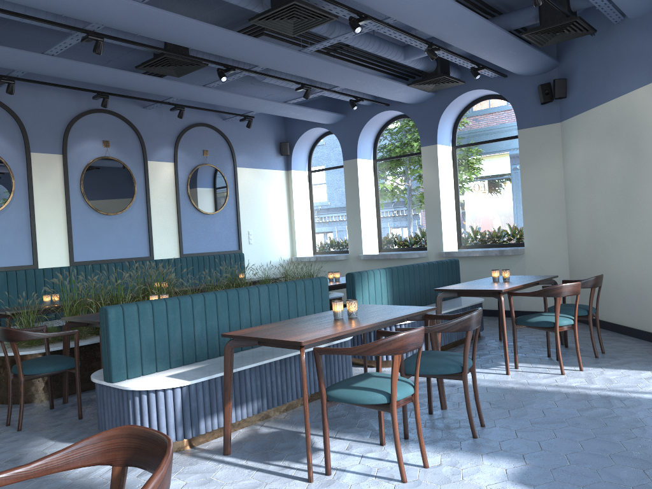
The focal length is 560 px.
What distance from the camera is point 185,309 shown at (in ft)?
13.5

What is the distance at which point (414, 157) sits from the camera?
9.73 m

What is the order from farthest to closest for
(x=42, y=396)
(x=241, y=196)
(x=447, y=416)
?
1. (x=241, y=196)
2. (x=42, y=396)
3. (x=447, y=416)

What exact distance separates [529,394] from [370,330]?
1540 mm

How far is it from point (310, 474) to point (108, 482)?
1.17 metres

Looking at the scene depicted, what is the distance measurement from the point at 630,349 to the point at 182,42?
18.1 feet

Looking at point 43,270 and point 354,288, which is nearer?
point 354,288

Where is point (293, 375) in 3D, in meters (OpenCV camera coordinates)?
(-0.25, 1.00, 4.34)

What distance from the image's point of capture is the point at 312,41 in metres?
7.41

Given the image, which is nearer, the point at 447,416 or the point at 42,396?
the point at 447,416

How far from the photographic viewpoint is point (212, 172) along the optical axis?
380 inches

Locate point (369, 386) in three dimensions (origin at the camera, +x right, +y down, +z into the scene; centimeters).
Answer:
(24, 78, 309)

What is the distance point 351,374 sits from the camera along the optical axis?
4.95m

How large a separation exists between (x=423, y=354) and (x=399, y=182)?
6439 mm

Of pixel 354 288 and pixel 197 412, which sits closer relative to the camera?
pixel 197 412

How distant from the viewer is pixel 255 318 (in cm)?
461

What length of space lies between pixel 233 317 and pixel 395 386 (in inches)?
72.2

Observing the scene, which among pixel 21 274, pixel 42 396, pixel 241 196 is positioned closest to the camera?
pixel 42 396

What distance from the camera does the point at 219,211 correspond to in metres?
9.71

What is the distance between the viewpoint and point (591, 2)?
5.62 meters

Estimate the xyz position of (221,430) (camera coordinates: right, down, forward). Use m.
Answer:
(-0.71, 1.27, 3.86)

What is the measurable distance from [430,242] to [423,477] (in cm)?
627

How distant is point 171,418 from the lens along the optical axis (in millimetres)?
3564
